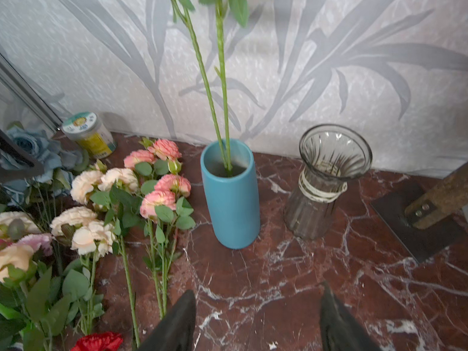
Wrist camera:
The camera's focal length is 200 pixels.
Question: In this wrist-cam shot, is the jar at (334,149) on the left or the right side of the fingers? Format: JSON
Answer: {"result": "right"}

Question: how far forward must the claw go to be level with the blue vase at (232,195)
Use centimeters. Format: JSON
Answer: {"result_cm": 17.1}

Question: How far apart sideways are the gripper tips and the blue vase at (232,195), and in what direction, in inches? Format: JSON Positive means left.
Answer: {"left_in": 1.3}

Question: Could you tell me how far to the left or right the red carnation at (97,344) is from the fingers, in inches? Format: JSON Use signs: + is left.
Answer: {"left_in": 9.3}

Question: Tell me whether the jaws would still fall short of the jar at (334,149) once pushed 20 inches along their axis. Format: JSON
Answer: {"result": false}

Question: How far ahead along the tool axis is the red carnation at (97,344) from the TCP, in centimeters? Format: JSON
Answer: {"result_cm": 10.3}

